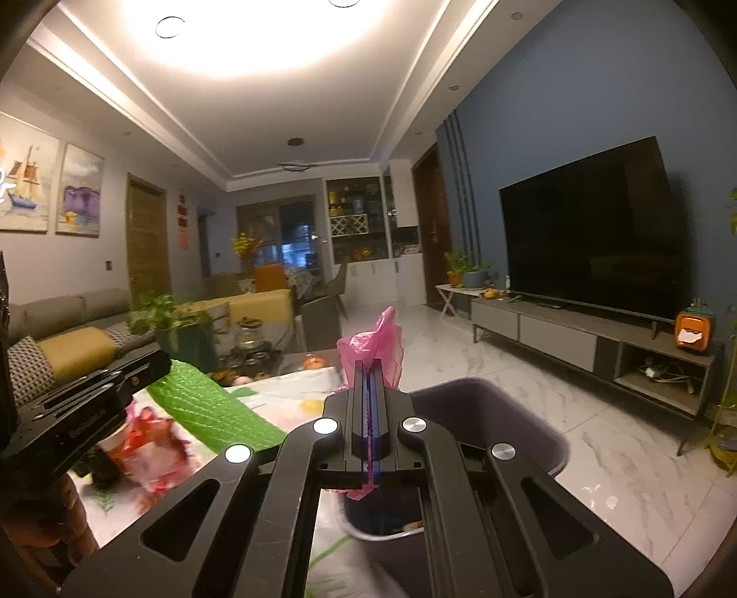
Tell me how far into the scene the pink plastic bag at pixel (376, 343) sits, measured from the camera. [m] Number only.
0.13
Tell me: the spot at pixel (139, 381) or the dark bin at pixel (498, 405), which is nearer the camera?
spot at pixel (139, 381)
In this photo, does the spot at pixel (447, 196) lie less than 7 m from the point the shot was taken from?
yes
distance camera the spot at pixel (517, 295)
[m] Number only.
2.06
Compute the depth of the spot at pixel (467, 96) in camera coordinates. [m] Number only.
2.20
